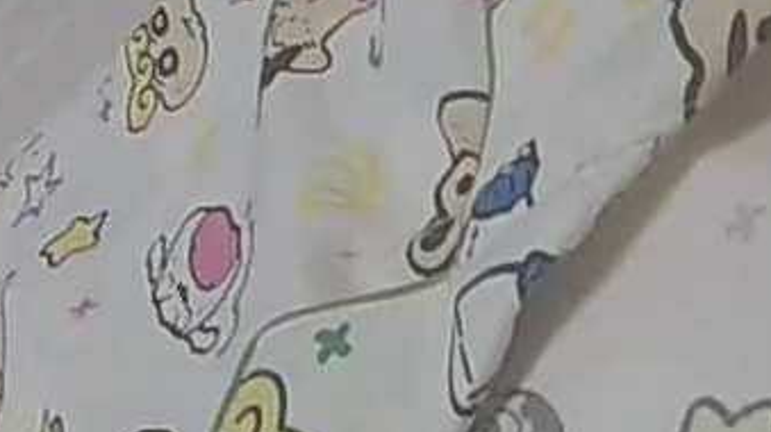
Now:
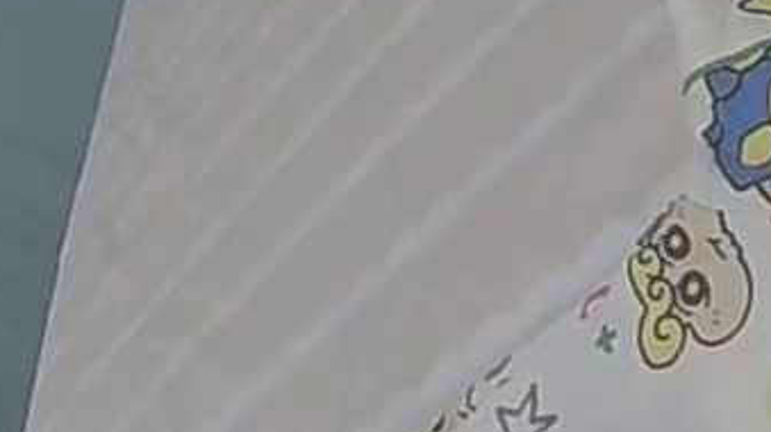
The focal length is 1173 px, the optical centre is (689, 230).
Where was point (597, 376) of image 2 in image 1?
[94, 142]
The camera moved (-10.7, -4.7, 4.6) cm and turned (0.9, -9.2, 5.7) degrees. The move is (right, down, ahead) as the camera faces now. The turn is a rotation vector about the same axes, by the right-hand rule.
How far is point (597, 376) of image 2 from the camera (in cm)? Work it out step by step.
Same point in image 1: (94, 142)
Lens distortion: too large to triangulate
Depth by eye ≈ 32.8 cm
